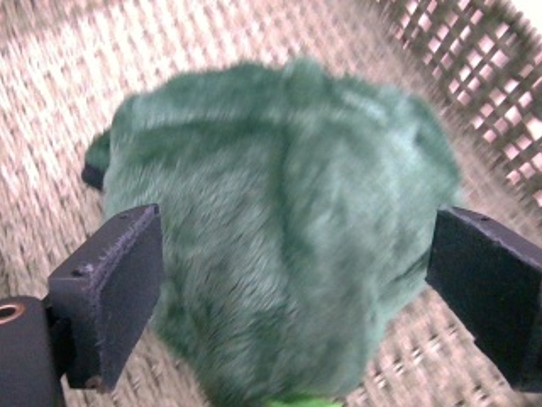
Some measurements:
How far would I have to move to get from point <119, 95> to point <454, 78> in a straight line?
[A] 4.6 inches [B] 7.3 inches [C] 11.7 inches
[B]
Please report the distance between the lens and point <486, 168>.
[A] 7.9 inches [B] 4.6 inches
[A]
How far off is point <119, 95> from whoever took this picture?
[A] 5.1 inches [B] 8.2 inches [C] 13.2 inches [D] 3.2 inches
[B]
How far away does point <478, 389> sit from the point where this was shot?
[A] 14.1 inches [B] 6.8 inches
[B]
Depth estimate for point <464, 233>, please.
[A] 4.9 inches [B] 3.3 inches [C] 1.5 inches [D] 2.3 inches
[B]
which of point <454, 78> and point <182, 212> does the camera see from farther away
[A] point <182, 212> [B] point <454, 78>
[B]
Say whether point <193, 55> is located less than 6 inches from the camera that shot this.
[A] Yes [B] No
[B]
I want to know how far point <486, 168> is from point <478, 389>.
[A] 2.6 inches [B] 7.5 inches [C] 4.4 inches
[C]
